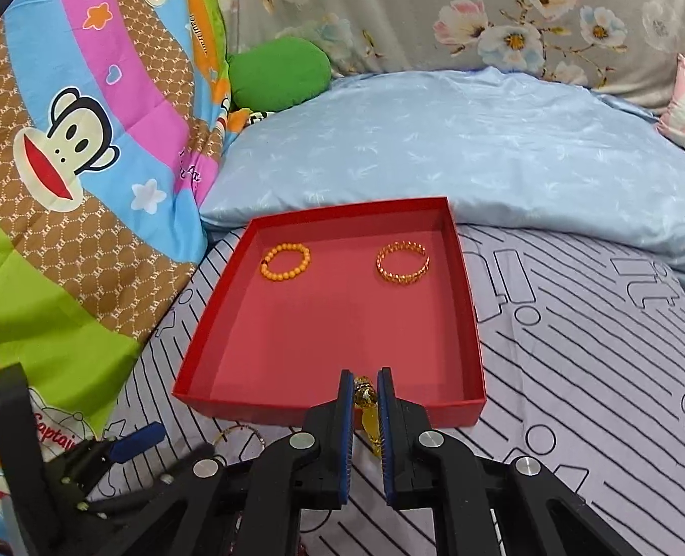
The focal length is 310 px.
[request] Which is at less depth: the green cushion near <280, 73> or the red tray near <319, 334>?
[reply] the red tray
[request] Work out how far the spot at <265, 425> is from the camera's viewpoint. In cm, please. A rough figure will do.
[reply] approximately 24 cm
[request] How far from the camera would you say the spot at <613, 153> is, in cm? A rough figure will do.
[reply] approximately 39 cm
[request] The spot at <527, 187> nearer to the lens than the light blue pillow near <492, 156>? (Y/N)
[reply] Y
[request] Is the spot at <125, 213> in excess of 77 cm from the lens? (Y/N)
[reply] N
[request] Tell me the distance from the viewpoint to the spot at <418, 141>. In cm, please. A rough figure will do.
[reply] approximately 48 cm
